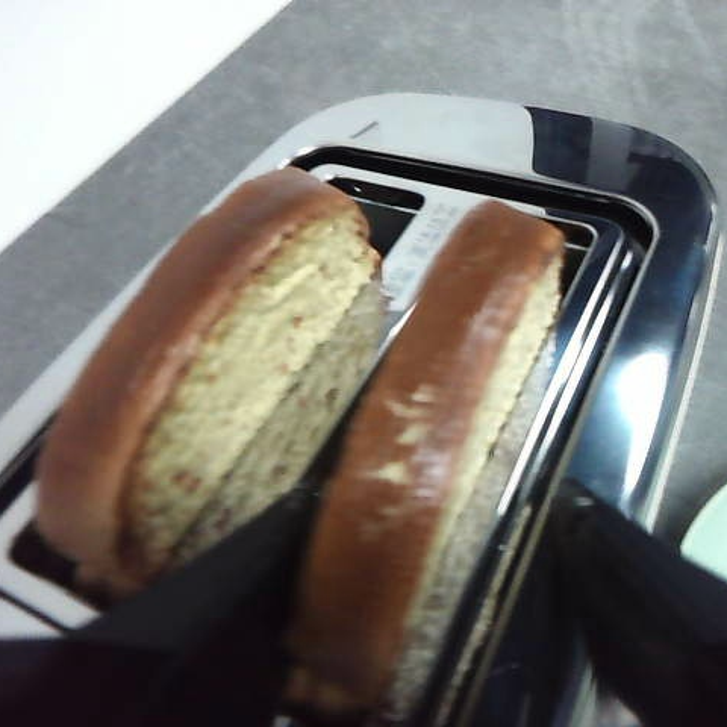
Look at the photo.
What's the grasp width for the bread @ <196, 371>?
(a) 3 cm
(b) 4 cm

b

Okay, and how long is the bread @ <196, 371>?
(a) 7 cm
(b) 10 cm

b

